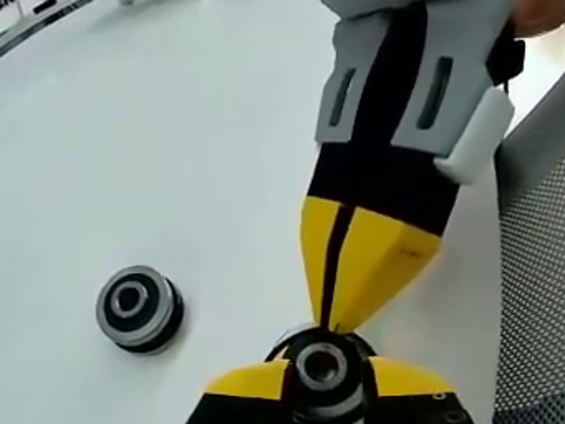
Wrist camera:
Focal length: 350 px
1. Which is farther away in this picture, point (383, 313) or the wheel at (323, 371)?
point (383, 313)
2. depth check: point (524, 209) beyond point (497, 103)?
yes
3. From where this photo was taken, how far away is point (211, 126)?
271 mm
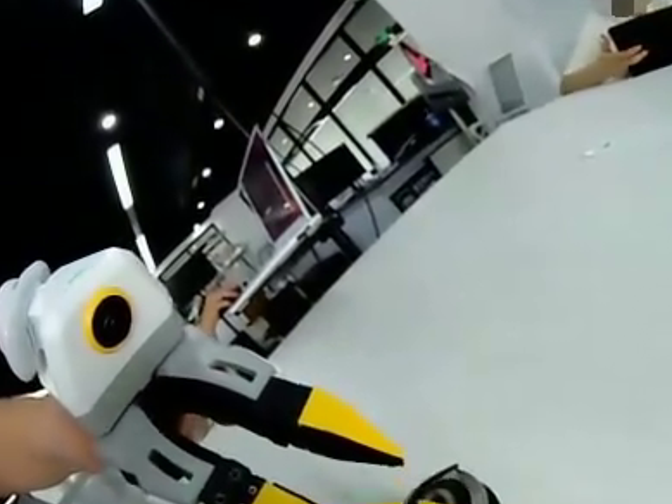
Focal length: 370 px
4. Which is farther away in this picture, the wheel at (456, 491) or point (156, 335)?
point (156, 335)
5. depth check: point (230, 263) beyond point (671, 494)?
yes
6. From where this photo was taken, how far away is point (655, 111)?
324 mm
